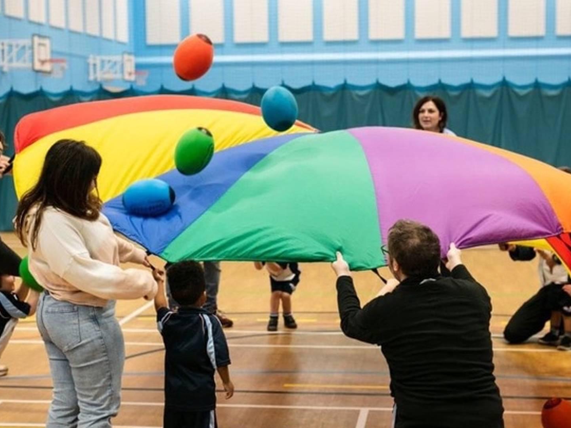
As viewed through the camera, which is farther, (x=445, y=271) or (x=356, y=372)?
(x=356, y=372)

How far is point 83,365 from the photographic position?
11.8 ft

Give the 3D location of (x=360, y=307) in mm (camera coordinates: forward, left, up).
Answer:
(3335, -266, -332)

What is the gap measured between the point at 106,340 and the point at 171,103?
2.23 meters

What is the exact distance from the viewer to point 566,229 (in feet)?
13.8

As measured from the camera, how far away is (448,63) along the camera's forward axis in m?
18.3

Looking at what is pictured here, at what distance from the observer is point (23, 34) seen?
1650 centimetres

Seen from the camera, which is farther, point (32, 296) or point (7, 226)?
point (7, 226)

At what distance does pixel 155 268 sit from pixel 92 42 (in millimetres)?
15750

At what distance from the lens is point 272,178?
4403 mm

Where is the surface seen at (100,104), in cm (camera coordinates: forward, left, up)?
(547, 107, 64)

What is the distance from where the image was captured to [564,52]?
58.4 feet

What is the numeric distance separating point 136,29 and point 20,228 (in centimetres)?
1649

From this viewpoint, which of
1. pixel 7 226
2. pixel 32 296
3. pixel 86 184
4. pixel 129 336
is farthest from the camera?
pixel 7 226

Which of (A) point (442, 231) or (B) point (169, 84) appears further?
(B) point (169, 84)

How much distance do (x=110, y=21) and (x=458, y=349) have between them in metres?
17.1

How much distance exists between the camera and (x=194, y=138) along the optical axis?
4.28 metres

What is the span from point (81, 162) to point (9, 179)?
36.3ft

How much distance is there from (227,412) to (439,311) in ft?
7.29

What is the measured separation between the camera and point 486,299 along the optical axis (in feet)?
10.7

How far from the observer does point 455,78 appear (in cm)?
1833

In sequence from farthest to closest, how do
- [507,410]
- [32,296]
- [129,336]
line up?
[129,336]
[507,410]
[32,296]

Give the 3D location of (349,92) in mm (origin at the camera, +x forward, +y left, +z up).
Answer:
(13937, -946, 1800)
